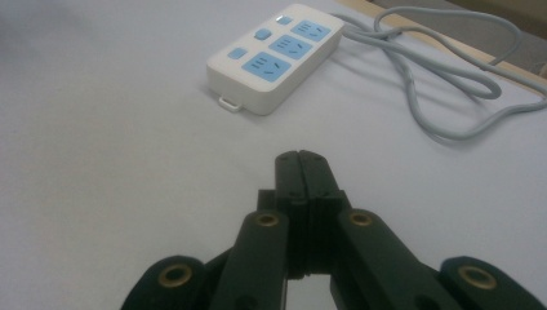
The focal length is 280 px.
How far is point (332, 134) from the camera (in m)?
0.249
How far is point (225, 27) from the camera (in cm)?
34.3
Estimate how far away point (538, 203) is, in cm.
22.5
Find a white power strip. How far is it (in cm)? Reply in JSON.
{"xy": [257, 70], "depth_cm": 24.6}
